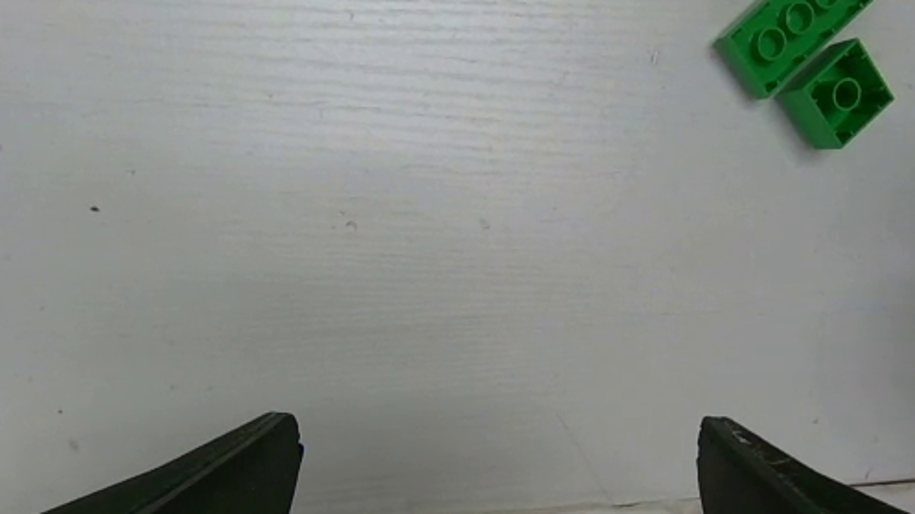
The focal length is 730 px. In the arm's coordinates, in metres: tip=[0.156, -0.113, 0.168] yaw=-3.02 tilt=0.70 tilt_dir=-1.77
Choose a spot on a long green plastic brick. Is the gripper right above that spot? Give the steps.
Long green plastic brick: at (794, 21)
Spot straight below the gripper: (411, 307)
Error right in the picture ≈ 0.162 m
Error up in the picture ≈ 0.117 m
Picture right, in the arm's axes = (cos(yaw), sin(yaw)) = (cos(-3.02), sin(-3.02)) = (-0.993, -0.121)
Picture up, in the arm's axes = (-sin(yaw), cos(yaw)) = (0.121, -0.993)
Move = error right × picture right + error up × picture up = 0.162 × (-0.993, -0.121) + 0.117 × (0.121, -0.993) = (-0.147, -0.136) m
Goal = tip + move = (0.156, -0.113) + (-0.147, -0.136) = (0.009, -0.249) m
Distance to move = √((-0.147)² + (-0.136)²) = 0.200 m
Lined up (within 0.02 m)? 0.200 ≥ 0.02, so no
